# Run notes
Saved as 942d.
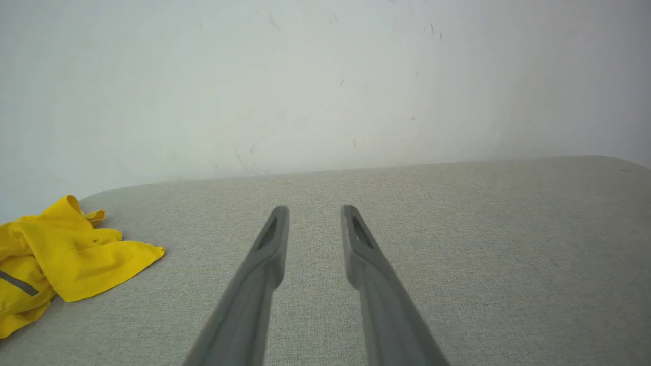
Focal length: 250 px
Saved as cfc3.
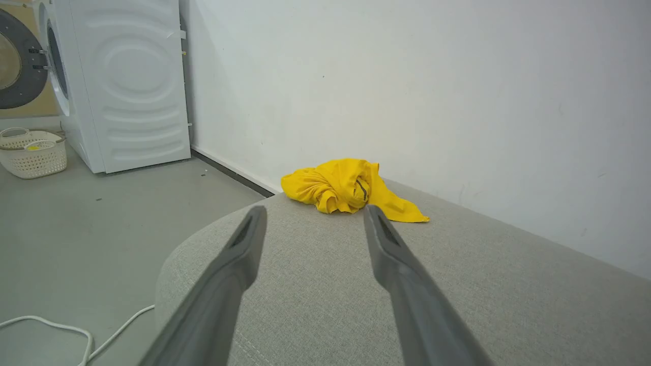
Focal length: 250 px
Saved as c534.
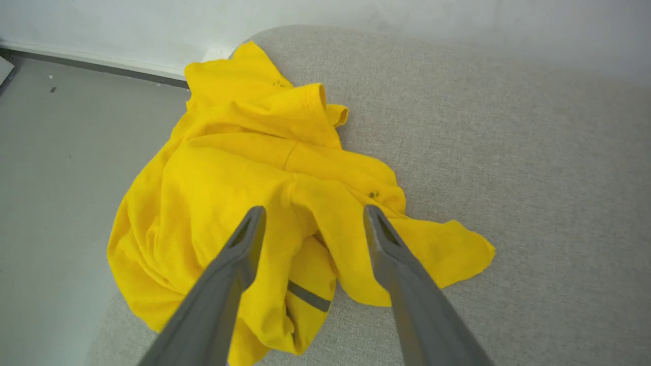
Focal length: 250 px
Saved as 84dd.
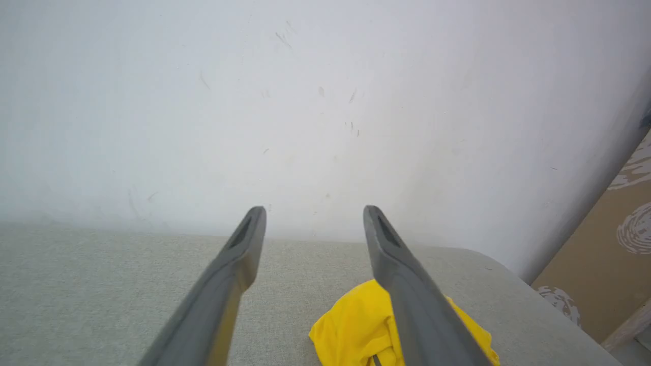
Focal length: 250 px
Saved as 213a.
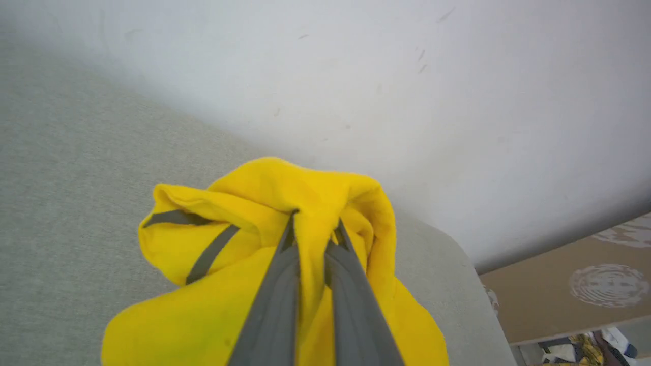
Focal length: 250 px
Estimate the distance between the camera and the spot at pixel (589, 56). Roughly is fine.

397 mm.

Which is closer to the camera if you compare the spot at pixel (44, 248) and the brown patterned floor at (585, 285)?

The spot at pixel (44, 248).

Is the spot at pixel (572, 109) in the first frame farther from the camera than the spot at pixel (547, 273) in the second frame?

Yes.

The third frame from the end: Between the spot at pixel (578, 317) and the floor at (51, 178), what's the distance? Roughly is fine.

1186 mm.

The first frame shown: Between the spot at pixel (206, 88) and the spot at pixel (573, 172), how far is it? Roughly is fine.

681 mm.

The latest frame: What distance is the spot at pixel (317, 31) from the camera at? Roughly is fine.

359 mm.

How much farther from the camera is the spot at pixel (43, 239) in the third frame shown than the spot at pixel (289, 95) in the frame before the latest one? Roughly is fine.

201 mm.

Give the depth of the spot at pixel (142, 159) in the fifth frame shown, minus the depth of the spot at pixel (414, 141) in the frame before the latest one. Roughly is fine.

-348 mm.

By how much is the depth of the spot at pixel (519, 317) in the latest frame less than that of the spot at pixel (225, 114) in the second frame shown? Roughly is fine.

489 mm.

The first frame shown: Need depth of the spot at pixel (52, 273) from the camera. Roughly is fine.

231 mm.

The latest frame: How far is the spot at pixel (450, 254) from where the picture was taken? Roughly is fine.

554 mm.

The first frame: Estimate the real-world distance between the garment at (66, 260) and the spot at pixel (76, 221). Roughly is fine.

93 mm.

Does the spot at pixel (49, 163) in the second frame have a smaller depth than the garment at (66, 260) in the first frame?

No.

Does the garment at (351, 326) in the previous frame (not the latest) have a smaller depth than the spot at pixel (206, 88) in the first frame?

Yes.

